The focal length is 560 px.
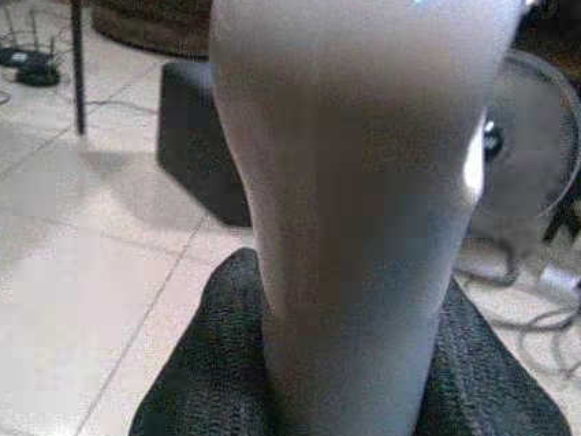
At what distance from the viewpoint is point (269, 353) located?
0.06 metres

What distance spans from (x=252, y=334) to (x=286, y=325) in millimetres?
11

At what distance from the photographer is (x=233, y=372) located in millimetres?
63

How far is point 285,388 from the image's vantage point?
60mm

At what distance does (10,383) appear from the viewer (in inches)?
33.72

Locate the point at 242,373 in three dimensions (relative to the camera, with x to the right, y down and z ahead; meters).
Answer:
(-0.005, 0.018, 0.063)

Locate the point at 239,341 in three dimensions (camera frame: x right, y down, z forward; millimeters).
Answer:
(-6, 15, 66)

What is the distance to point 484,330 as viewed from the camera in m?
0.07

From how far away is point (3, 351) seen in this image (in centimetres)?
90.2

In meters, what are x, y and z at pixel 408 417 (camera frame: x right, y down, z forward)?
(0.014, 0.023, 0.065)

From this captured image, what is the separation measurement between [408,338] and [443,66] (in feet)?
0.09

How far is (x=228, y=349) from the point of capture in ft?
0.21

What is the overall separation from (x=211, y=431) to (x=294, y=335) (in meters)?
0.01

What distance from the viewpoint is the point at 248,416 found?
0.195 ft

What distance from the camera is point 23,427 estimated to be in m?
0.80
